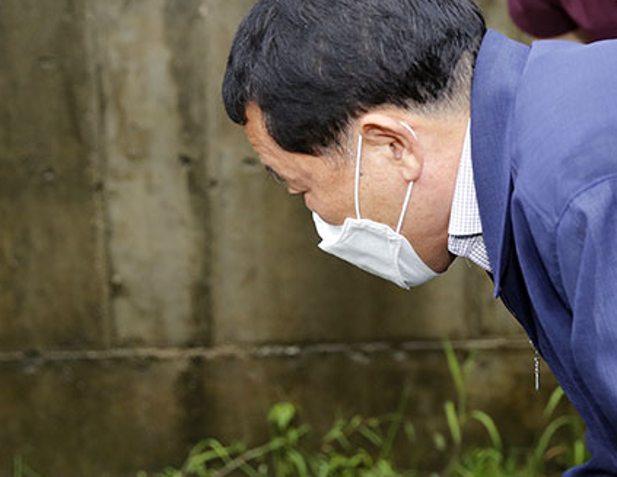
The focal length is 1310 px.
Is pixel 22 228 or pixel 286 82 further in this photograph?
pixel 22 228

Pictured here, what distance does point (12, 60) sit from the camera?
3.78 metres

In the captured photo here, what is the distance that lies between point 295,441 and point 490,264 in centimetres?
239

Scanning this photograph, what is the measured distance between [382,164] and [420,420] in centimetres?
235

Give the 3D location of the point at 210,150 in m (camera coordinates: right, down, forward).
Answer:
(-0.28, -0.25, 3.82)

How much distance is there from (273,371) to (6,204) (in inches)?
36.5

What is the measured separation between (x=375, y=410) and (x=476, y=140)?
2444 millimetres

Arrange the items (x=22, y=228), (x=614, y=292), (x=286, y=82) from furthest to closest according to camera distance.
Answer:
(x=22, y=228) → (x=286, y=82) → (x=614, y=292)

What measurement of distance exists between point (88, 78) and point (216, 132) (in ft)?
1.30

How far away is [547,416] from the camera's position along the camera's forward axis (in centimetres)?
391

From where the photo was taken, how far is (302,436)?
157 inches

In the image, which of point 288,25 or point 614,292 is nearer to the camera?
point 614,292

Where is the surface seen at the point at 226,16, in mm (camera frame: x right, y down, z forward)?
(-232, -629, 3735)

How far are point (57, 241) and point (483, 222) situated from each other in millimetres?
2455

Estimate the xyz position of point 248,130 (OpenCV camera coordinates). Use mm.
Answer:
(-82, -148, 1805)

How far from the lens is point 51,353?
395 cm

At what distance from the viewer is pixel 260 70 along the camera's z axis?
1683mm

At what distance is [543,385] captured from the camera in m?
3.98

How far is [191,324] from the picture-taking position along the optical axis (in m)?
3.93

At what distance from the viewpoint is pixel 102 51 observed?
378 cm

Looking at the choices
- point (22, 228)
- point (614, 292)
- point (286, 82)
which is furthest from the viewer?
point (22, 228)

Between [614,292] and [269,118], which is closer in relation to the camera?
[614,292]

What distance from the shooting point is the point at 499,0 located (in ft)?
12.1
